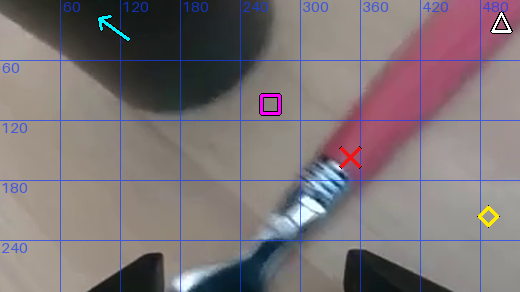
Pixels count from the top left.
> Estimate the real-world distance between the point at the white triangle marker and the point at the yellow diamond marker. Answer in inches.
1.9 inches
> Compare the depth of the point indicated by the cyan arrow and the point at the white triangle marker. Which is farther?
the point at the white triangle marker
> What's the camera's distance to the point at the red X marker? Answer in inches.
4.6 inches
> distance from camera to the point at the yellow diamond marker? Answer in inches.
4.6 inches
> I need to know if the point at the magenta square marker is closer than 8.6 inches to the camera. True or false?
true
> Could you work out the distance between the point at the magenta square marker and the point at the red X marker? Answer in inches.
1.2 inches
